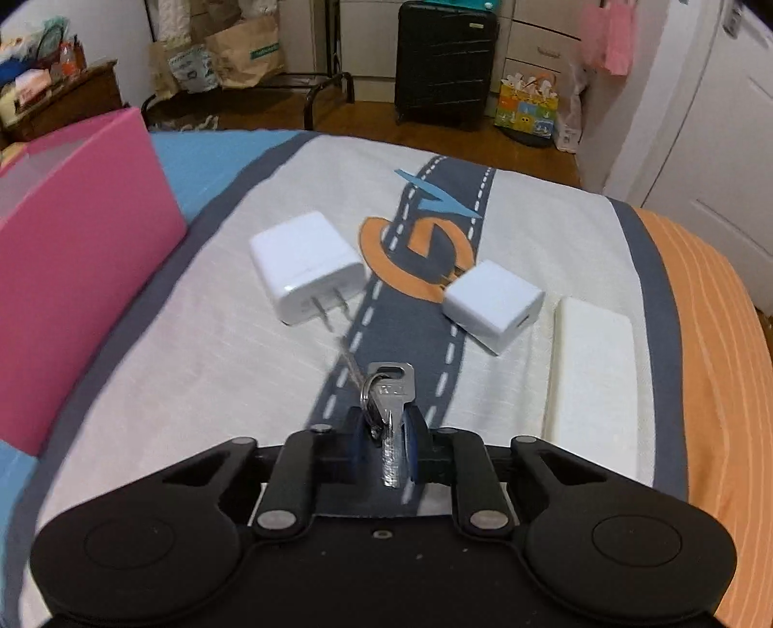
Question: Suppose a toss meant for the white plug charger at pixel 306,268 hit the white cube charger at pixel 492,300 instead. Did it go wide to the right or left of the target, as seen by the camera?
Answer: right

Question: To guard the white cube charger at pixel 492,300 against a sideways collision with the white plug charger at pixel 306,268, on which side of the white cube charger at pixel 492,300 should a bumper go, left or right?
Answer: left

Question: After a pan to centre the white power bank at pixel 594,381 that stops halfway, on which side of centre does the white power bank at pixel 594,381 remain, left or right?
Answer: right

